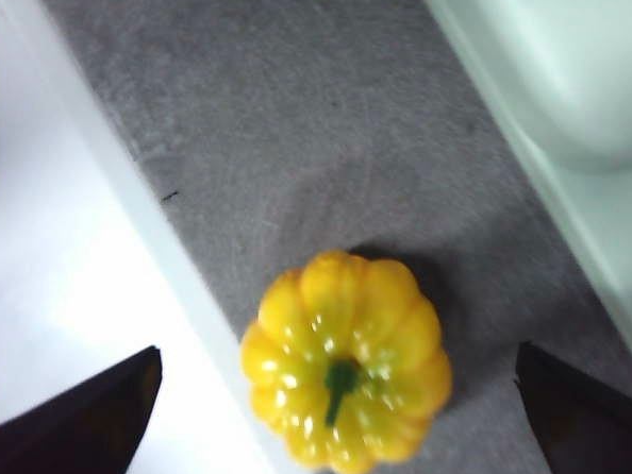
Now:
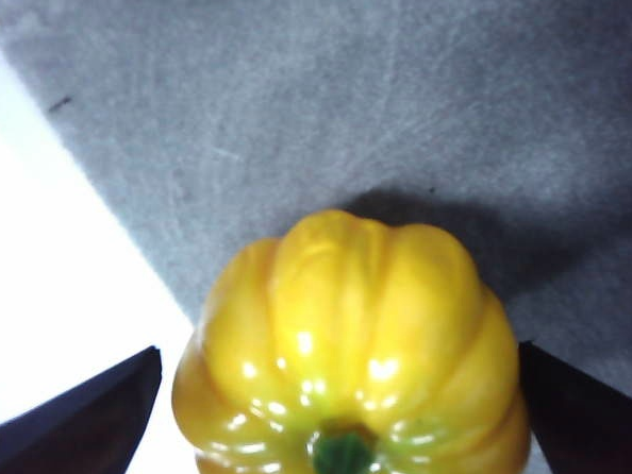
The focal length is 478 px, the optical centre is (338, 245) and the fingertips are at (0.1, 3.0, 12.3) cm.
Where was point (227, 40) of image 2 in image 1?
[275, 160]
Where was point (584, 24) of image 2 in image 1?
[471, 154]
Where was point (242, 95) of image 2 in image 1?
[282, 190]
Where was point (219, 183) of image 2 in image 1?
[264, 242]
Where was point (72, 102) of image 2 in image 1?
[179, 194]
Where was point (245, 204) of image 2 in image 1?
[279, 256]
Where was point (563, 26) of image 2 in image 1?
[460, 154]
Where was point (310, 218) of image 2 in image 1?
[323, 253]
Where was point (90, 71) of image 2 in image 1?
[192, 176]
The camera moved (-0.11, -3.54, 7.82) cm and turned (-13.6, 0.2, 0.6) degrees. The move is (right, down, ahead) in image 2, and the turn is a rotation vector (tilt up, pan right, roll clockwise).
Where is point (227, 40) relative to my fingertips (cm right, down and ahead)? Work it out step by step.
In image 1: (275, 160)
Lens distortion: small
Corrected for the turn = (275, 160) rotated by (13.6, -0.2, -0.6) degrees = (267, 36)
Shift in x = 267 - 227 = 40 px
Pixels from centre = 267 - 338 = -71 px
Depth = (focal length × move right - pixels from centre × move ahead) / shift = (478 × (-0.11) - (-71) × 7.82) / 40 = (-52.58 - (-555.22)) / 40 = 502.64 / 40 = 12.6 cm
Right of the camera = (x - centre x) × depth / focal length = (227 - 338) × 12.6 / 478 = -2.9 cm
Down from the camera = (y - centre y) × depth / focal length = (40 - 245) × 12.6 / 478 = -5.4 cm
From the fingertips = (right, down, depth) - fingertips = (-2.9, -5.4, 12.6) - (0.1, 3.0, 12.3) = (-3.0, -8.4, 0.3) cm
Between the fingers? no
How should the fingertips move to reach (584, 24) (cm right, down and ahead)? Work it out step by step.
In image 1: (471, 154)
Lens distortion: small
Corrected for the turn = (471, 154) rotated by (13.6, -0.2, -0.6) degrees = (478, 27)
Shift in x = 478 - 584 = -106 px
Pixels from centre = 478 - 338 = 140 px
Depth = (focal length × move right - pixels from centre × move ahead) / shift = (478 × (-0.11) - 140 × 7.82) / (-106) = (-52.58 - 1094.8) / (-106) = -1147.38 / (-106) = 10.8 cm
Right of the camera = (x - centre x) × depth / focal length = (584 - 338) × 10.8 / 478 = 5.6 cm
Down from the camera = (y - centre y) × depth / focal length = (24 - 245) × 10.8 / 478 = -5.0 cm
From the fingertips = (right, down, depth) - fingertips = (5.6, -5.0, 10.8) - (0.1, 3.0, 12.3) = (5.5, -8.0, -1.5) cm
Between the fingers? no
